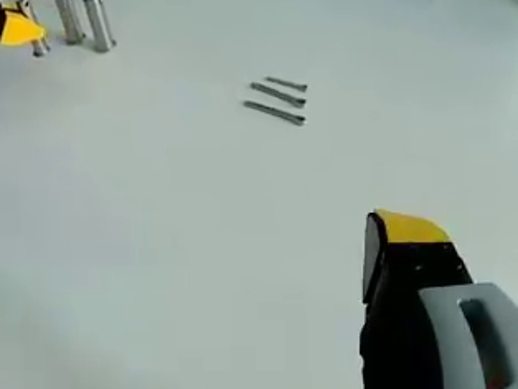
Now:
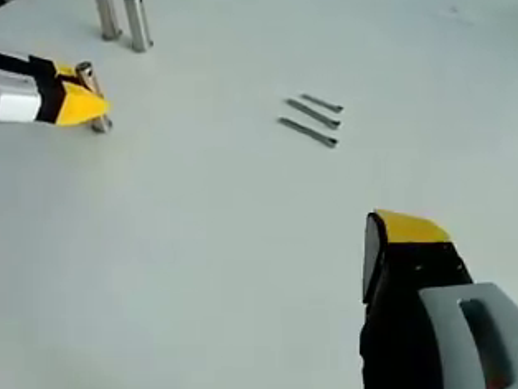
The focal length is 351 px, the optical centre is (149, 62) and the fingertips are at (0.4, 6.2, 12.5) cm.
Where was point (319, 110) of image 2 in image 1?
[284, 90]
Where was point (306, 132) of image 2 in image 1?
[272, 113]
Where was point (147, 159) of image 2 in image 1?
[118, 152]
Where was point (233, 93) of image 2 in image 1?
[197, 82]
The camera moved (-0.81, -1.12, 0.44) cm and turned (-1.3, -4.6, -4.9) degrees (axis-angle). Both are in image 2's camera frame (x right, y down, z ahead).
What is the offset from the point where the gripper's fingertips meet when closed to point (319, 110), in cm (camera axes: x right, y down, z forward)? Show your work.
Match in image 1: (284, 90)
Lens distortion: too large to triangulate
Depth by eye ≈ 26.9 cm
Right of the camera ≈ 14.3 cm
Down from the camera ≈ 4.0 cm
From the fingertips = (right, down, depth) - fingertips = (14.3, 4.0, 26.9) - (0.4, 6.2, 12.5) = (13.9, -2.2, 14.4) cm
If I closed now, would that point be between the fingertips? no
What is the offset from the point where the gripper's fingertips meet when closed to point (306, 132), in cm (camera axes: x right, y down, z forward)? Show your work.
Match in image 1: (272, 113)
Lens distortion: too large to triangulate
Depth by eye ≈ 25.1 cm
Right of the camera ≈ 12.3 cm
Down from the camera ≈ 5.5 cm
From the fingertips = (right, down, depth) - fingertips = (12.3, 5.5, 25.1) - (0.4, 6.2, 12.5) = (11.9, -0.7, 12.6) cm
If I closed now, would that point be between the fingertips? no
